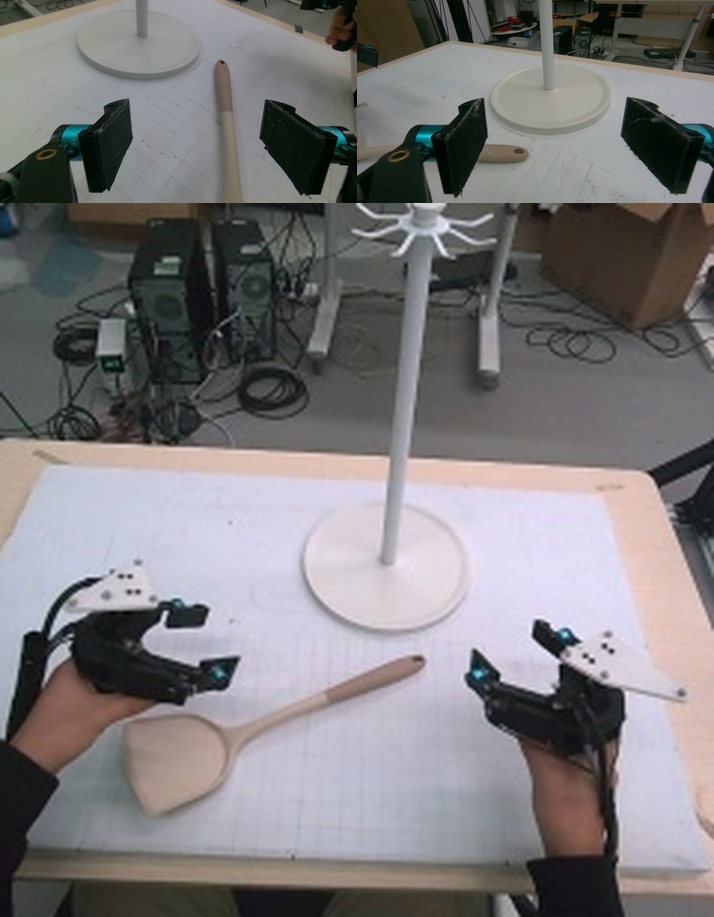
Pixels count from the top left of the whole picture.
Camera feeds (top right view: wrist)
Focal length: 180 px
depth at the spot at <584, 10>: 3011 mm.
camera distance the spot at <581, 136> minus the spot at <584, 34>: -1453 mm.
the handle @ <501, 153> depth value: 211 mm.
